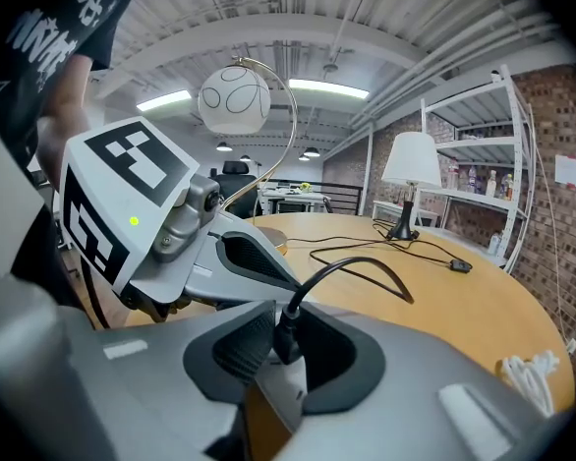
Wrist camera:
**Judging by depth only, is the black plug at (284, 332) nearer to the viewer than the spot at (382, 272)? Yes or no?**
Yes.

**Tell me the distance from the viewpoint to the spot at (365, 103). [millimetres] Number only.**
1986

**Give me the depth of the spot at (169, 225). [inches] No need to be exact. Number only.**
3

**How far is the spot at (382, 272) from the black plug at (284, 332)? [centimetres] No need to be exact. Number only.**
23

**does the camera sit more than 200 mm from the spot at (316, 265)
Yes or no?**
Yes.

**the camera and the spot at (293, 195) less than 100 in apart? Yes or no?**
Yes.

